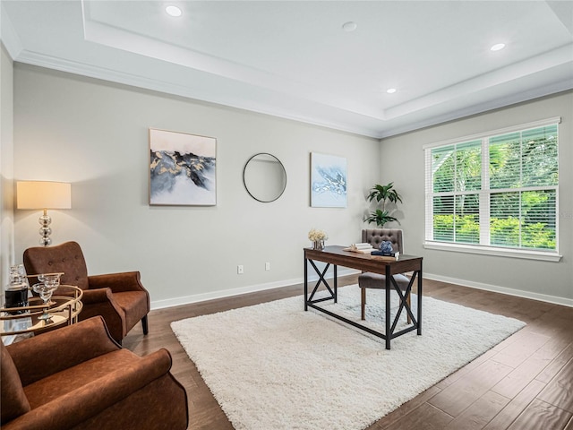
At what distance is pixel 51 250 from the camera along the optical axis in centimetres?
249

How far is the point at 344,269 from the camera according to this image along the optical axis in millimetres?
5316

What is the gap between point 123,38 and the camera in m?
2.79

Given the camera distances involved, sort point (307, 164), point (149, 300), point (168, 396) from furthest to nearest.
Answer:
point (307, 164) > point (149, 300) > point (168, 396)

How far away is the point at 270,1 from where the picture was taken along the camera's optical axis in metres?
2.40

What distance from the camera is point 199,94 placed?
3.74 meters

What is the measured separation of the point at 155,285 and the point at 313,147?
3.17 m

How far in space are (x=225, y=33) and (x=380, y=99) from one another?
2.66 m

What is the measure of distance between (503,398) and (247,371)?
1694 millimetres

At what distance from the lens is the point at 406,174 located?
5410 mm

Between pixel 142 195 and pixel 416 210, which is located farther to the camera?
pixel 416 210

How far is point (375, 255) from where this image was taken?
2826 millimetres

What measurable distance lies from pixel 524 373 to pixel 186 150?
3920 millimetres

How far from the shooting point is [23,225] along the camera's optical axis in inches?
110

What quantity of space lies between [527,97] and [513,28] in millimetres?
1516

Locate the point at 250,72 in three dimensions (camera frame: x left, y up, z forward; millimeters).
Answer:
(445, 1751, 3531)

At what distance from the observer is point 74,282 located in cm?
252

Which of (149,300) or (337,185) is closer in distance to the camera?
(149,300)

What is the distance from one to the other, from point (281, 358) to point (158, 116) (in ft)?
10.0

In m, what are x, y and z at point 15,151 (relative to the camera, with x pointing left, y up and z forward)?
(2.62, 0.61, 2.79)

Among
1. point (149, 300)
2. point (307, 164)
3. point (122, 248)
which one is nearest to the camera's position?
point (149, 300)

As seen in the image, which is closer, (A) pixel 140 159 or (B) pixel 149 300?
(B) pixel 149 300

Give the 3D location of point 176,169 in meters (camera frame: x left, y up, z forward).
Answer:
(1.37, 0.57, 3.61)
